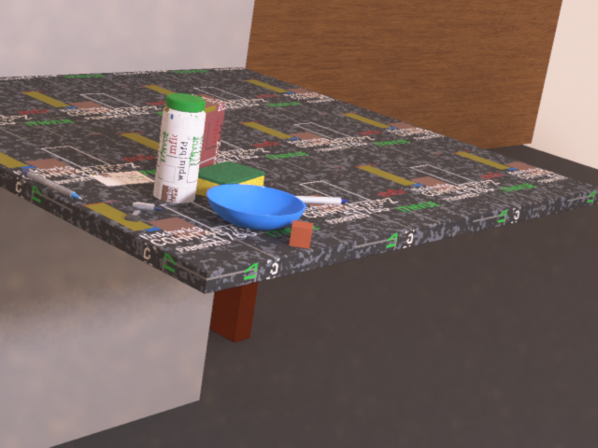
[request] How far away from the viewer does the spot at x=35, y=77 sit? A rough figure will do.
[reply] Approximately 2.3 meters
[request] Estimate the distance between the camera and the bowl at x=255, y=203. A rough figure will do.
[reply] Approximately 1.7 meters
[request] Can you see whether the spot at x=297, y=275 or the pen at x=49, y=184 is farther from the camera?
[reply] The spot at x=297, y=275
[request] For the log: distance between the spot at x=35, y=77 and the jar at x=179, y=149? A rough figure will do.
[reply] Approximately 0.8 meters
